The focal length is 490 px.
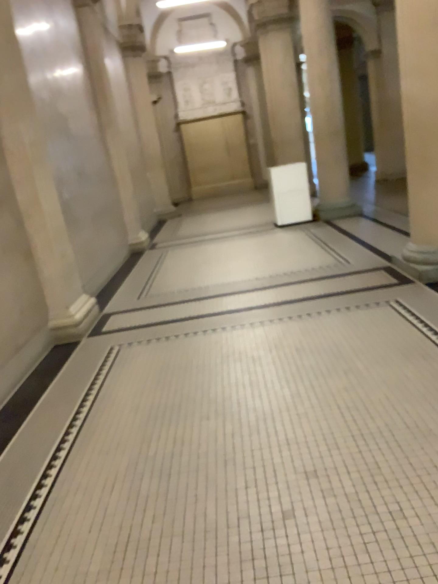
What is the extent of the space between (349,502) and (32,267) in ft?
10.8

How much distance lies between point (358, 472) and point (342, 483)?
10 centimetres

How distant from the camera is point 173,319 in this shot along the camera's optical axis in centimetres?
451

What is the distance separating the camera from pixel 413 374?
2.81 metres

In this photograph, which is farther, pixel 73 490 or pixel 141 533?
pixel 73 490

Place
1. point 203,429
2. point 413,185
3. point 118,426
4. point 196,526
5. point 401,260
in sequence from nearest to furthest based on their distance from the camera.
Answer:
point 196,526, point 203,429, point 118,426, point 413,185, point 401,260

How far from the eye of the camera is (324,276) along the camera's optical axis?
496 cm

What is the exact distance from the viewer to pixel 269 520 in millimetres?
1925

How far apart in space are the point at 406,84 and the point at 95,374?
348 cm

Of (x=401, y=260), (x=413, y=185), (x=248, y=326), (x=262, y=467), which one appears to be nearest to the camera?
(x=262, y=467)

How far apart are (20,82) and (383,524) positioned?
4216 millimetres

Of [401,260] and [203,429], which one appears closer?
[203,429]

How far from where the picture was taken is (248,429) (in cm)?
258

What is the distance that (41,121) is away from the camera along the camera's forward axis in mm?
4547

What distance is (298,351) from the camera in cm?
341

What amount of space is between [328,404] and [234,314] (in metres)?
1.80

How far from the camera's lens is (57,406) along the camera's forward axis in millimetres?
3227

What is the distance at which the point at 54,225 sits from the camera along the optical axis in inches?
176

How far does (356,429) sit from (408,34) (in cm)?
338

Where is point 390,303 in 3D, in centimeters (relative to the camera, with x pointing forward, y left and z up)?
(397, -137, -11)

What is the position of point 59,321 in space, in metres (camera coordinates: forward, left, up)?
(4.48, 1.46, -0.28)

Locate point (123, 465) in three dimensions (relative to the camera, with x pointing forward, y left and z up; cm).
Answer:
(245, 48, -87)

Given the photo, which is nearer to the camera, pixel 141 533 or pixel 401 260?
pixel 141 533
